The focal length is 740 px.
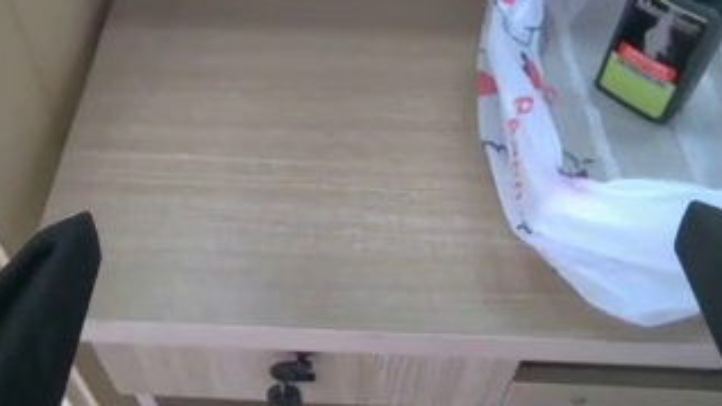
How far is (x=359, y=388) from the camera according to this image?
0.540 m

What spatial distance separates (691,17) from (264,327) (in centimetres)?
33.1

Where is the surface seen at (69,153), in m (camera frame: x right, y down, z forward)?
(-0.203, -0.034, 0.519)

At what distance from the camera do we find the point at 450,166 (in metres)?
0.529

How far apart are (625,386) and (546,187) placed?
0.204 meters

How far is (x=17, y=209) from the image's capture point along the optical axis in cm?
50.0

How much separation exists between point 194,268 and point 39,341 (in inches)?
14.54

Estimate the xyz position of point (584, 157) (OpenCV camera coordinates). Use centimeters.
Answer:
(15.4, -3.0, 54.1)

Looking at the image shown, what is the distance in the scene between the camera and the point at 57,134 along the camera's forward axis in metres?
0.550

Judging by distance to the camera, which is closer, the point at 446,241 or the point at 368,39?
the point at 446,241

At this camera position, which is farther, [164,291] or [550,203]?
[164,291]

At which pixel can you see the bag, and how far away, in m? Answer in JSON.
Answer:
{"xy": [623, 184], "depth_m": 0.399}

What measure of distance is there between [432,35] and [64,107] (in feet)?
0.946

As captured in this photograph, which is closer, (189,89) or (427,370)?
(427,370)

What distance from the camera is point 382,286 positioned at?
46.5cm

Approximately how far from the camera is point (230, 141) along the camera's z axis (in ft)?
1.745

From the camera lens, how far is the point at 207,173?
0.513 meters

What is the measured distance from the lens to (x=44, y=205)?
1.761 ft
